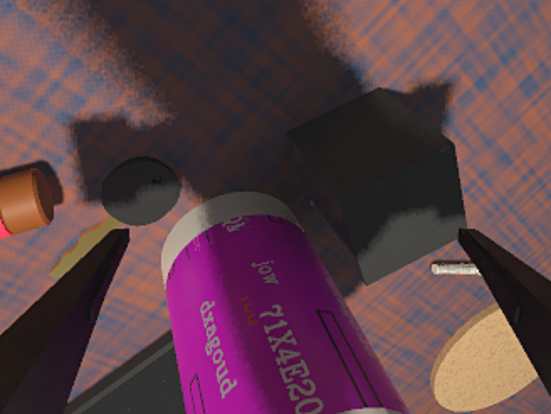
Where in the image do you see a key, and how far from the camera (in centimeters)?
(126, 204), 17.7 centimeters

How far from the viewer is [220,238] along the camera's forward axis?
175mm

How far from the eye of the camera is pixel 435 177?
158 millimetres

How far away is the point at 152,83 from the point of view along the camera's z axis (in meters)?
0.155

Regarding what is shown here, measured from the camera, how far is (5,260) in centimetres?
17.8

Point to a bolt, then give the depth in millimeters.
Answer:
(454, 270), 260 millimeters

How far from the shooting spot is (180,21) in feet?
0.477

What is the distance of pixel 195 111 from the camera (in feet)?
0.547

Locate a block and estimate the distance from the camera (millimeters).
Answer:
(380,182), 152 millimeters

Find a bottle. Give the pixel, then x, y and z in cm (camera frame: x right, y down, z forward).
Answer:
(293, 403), at (0.4, 4.5, 12.9)

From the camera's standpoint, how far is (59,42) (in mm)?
138

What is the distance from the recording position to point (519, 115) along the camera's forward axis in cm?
22.0
